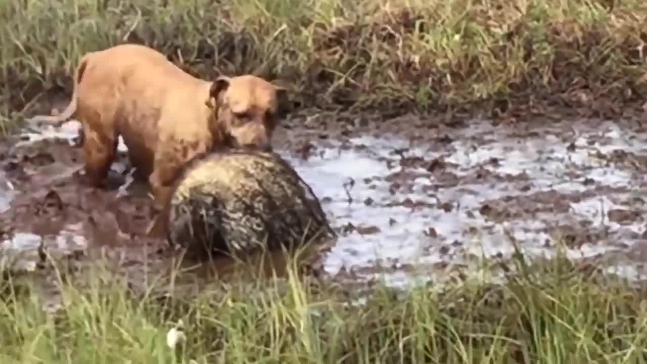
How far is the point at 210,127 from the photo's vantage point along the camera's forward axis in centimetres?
612

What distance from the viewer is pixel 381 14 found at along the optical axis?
913 centimetres

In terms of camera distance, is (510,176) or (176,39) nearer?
(510,176)

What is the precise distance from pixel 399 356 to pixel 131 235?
2.15 metres

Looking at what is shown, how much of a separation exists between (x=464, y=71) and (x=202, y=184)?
3.27 m

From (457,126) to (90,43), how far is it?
8.20 ft

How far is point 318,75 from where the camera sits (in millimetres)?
8586

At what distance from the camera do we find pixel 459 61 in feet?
27.9

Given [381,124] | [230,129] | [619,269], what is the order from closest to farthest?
[619,269], [230,129], [381,124]

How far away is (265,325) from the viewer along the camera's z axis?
4.19 meters

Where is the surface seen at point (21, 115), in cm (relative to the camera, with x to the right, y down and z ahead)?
(-181, -40, 809)

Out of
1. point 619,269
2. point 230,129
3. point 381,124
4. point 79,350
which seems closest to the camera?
point 79,350

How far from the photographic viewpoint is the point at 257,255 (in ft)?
17.8

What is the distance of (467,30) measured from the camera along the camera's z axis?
8.74 meters

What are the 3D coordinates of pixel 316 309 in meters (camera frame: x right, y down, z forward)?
(-0.02, 0.41, 4.39)

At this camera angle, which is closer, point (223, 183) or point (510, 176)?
point (223, 183)

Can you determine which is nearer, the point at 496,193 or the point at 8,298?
the point at 8,298

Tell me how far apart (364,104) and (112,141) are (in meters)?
2.05

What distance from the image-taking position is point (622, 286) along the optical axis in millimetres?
4590

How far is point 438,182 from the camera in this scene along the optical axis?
6.59 meters

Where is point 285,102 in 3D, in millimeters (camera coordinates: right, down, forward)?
(-219, -459, 7844)

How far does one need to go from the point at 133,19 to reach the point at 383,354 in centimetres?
535

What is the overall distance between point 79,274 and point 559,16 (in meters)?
4.76
